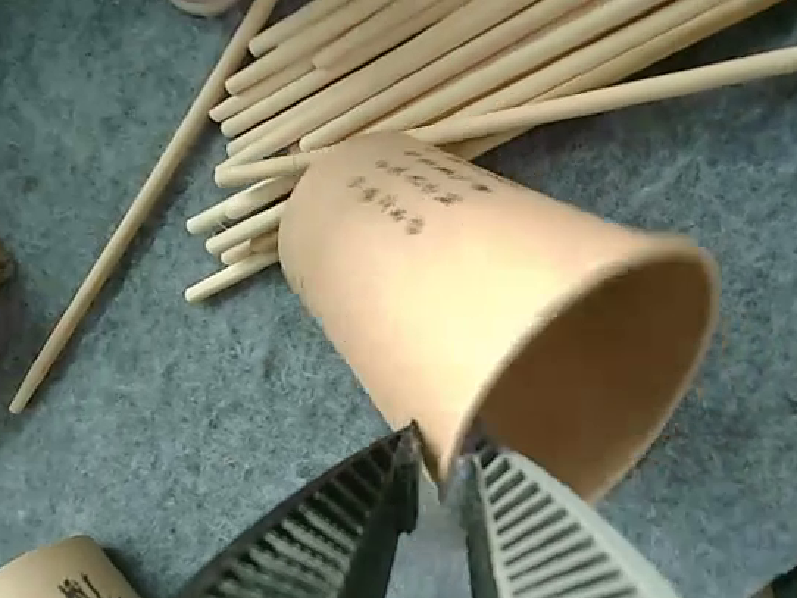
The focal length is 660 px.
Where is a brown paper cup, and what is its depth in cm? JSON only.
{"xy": [484, 297], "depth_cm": 11.6}
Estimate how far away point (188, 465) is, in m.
0.24
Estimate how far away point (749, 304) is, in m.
0.18
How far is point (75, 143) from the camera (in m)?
0.24
